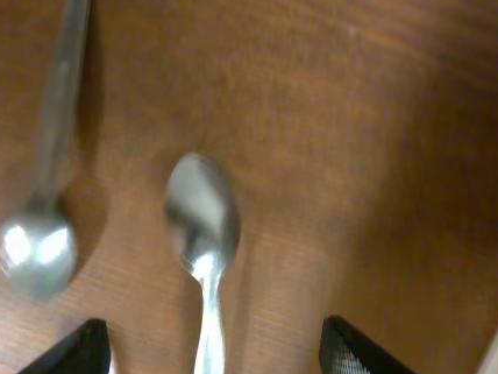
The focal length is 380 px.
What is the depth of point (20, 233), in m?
0.14
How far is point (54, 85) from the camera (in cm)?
14.1
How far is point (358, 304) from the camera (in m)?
0.14
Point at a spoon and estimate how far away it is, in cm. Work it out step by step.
Location: (199, 206)
Endpoints: (193, 154), (224, 366)
Size in the image = sqrt((224 - 193)**2 + (366 - 154)**2) = 214 px
True size ~ 8.4 cm
Distance from the camera = focal length * true size / size in the image = 380 * 8.4 / 214 = 14.9 cm
